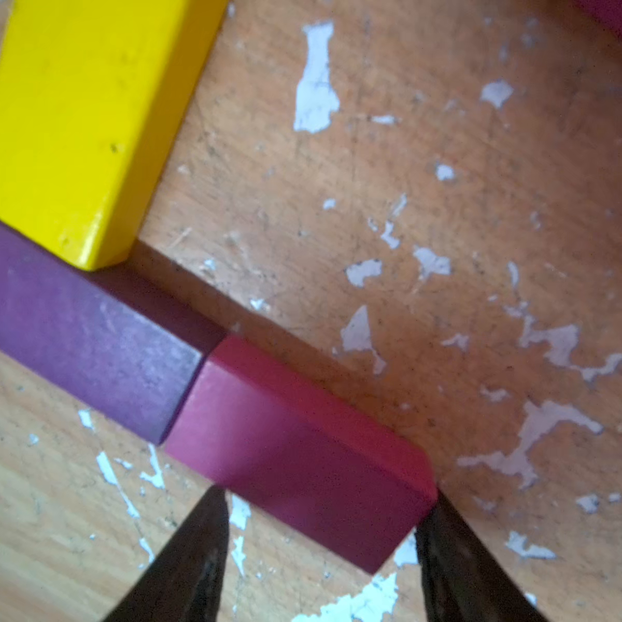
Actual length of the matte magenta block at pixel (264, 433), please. 2.4 in.
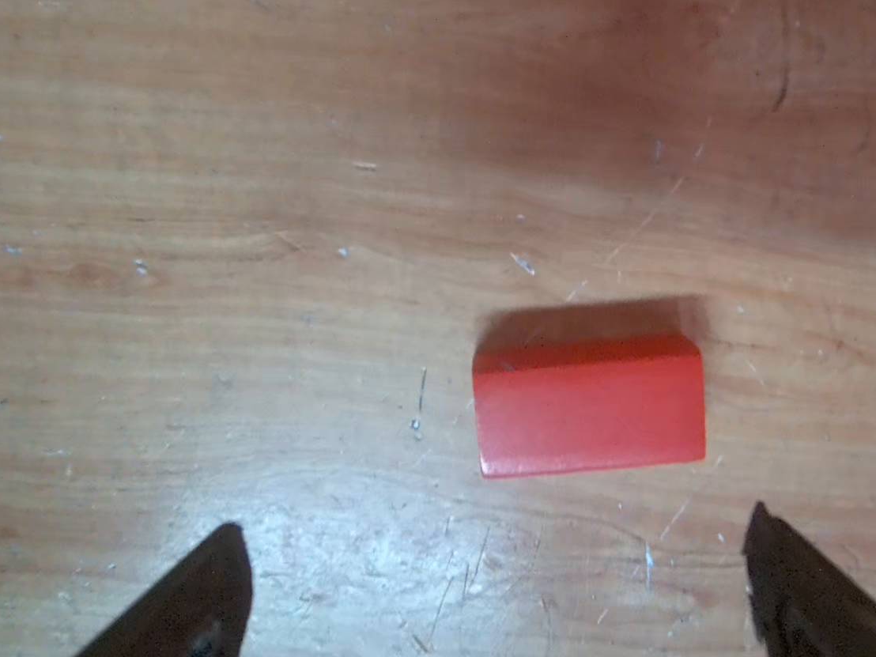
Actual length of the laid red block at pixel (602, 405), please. 2.4 in.
